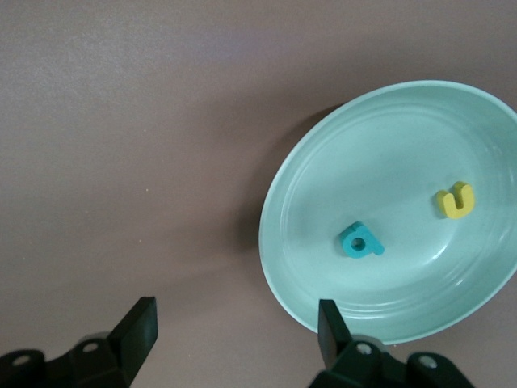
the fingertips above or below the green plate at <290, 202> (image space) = below
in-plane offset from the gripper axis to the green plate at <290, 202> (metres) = 0.03 right, 0.05 up
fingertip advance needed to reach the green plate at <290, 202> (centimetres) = 6
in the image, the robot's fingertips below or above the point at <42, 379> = above
